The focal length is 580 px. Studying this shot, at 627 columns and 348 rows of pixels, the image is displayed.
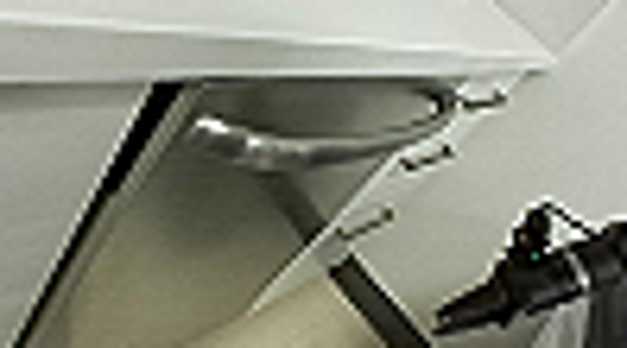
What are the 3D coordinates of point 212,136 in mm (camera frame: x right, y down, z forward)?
(-80, -30, 458)

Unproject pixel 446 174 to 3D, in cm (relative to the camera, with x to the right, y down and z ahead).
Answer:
(34.4, 0.0, 148.0)

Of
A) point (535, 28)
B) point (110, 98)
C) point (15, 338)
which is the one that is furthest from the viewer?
point (535, 28)

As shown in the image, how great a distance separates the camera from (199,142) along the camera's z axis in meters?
0.46

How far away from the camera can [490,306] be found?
2.037 ft

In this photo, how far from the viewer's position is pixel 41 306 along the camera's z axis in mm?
588

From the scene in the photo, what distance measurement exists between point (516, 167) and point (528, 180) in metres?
0.04

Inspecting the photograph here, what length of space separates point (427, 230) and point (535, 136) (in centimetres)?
37.5

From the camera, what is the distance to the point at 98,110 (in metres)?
0.39

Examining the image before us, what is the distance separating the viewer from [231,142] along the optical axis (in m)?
0.47

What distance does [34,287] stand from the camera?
0.53 meters

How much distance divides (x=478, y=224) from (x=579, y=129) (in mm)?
336

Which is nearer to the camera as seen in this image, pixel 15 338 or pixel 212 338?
pixel 15 338

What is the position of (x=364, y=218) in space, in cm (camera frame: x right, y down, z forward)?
(11.6, 10.2, 131.4)

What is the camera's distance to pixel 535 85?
1.33m

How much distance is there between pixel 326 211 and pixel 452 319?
424mm

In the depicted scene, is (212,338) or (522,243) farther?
(212,338)

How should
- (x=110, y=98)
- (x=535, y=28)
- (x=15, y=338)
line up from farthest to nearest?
(x=535, y=28) → (x=15, y=338) → (x=110, y=98)

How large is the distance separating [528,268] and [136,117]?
18.02 inches

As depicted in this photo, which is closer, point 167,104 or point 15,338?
point 167,104

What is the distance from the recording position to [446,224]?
1.50 metres

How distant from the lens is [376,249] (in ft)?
5.33

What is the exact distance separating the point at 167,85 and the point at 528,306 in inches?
17.89
